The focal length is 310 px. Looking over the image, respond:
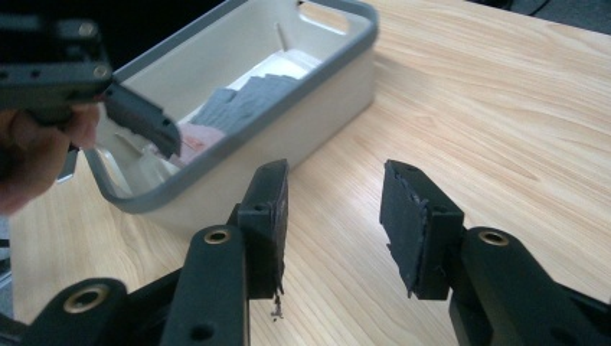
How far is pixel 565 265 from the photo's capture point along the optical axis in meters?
0.20

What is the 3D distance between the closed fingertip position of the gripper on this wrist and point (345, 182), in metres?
0.17

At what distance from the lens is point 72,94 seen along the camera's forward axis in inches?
5.31

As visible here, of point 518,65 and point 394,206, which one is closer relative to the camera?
point 394,206

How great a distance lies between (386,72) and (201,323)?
34.9 centimetres

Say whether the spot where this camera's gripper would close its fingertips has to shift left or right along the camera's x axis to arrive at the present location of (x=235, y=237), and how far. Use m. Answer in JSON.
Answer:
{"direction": "left", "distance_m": 0.025}

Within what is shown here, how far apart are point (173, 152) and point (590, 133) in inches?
12.25

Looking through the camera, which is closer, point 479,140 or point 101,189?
point 101,189

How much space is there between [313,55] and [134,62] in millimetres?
202

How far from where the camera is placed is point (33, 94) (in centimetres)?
12.7

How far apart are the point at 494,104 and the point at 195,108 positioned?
33.0cm

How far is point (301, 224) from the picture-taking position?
0.27 meters

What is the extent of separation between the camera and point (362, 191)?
0.27m

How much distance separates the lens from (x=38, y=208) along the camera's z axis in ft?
1.19

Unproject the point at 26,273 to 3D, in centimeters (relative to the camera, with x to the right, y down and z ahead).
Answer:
(-27.5, 9.9, 30.8)

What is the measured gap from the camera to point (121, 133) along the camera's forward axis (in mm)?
345

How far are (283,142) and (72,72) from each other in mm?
157

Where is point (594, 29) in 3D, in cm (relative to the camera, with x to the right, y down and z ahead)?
(101.8, -50.6, 109.4)

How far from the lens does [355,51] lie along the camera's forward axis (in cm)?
25.4

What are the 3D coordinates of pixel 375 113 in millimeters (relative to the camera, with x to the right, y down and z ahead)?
(73, -62, 320)

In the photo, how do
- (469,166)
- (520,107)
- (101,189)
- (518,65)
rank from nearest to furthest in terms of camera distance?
(101,189) → (469,166) → (520,107) → (518,65)

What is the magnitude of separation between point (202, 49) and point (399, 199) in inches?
13.46

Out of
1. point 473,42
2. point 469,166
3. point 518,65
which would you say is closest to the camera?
point 469,166

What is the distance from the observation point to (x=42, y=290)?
29.2cm

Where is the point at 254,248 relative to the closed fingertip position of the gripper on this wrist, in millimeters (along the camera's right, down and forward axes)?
(-21, 10, -36)

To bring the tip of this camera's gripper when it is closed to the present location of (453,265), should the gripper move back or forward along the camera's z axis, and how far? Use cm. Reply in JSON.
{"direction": "back", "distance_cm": 3.9}

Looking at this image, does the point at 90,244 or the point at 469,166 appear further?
the point at 90,244
